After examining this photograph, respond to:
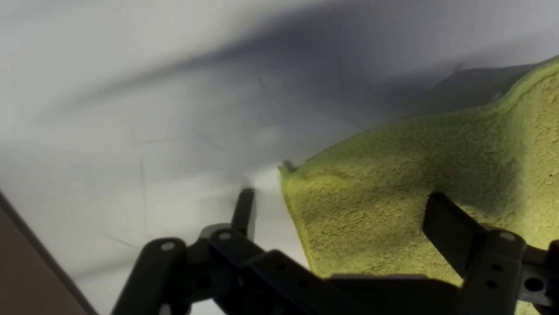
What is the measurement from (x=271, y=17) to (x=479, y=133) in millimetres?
104

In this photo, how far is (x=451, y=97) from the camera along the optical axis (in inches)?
5.55

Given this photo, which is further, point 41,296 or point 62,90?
point 41,296

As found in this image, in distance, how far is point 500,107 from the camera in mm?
139

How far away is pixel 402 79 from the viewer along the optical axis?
0.455ft

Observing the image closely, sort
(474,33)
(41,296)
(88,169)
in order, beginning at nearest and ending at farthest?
(474,33)
(88,169)
(41,296)

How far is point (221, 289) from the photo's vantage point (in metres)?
0.116

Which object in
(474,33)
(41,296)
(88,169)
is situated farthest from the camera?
(41,296)

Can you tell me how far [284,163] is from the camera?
0.154 meters

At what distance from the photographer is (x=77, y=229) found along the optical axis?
0.555ft

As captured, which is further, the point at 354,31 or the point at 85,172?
the point at 85,172

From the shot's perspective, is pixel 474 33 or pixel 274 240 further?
pixel 274 240

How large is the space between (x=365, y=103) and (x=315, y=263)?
0.290 ft

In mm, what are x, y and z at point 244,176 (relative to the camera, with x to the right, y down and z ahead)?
(-18, 9, 156)

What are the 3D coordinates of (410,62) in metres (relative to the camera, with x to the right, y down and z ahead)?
(0.055, -0.041, 0.136)

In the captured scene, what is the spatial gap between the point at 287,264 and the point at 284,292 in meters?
0.011

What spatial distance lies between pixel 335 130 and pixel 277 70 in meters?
0.038

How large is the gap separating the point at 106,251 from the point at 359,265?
0.137 meters

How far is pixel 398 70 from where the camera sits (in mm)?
137

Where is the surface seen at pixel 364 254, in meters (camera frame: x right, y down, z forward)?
(0.044, 0.051, 0.170)

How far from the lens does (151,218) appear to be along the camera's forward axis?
0.545 feet

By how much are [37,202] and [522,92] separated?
0.234 metres

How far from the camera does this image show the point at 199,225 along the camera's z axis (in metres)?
0.167
